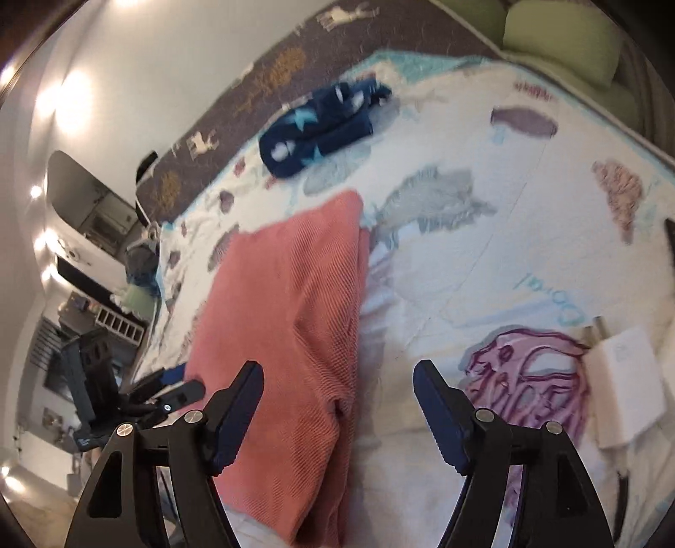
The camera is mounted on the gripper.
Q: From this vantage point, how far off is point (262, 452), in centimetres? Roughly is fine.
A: 12
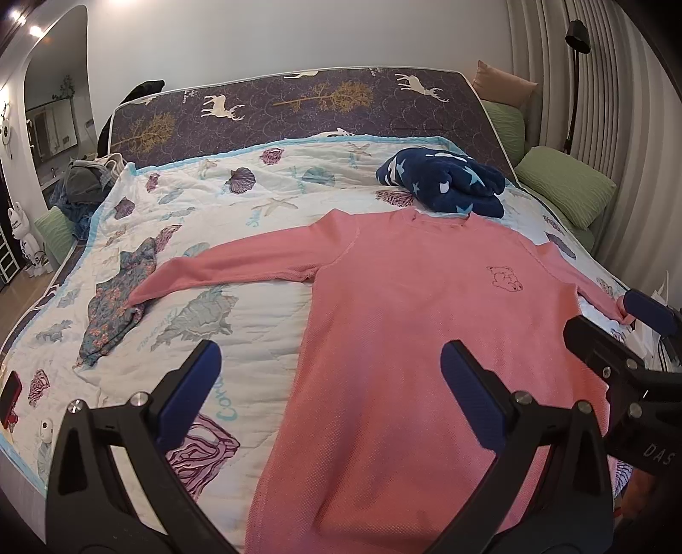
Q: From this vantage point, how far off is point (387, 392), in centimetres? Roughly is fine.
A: 20
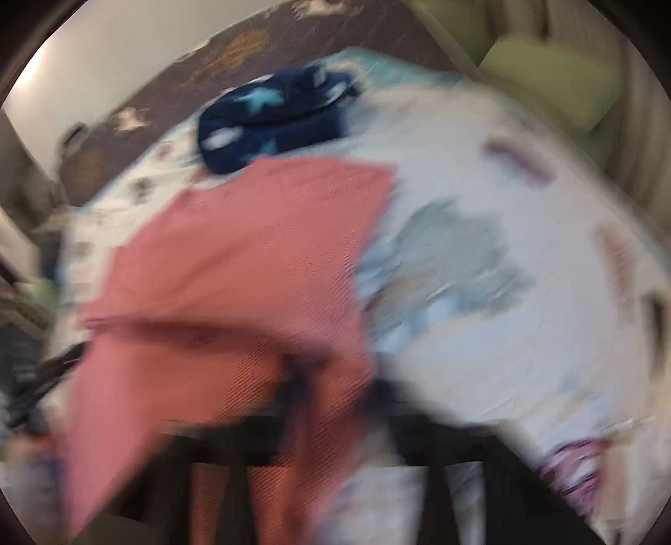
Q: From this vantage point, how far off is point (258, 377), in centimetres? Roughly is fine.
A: 11
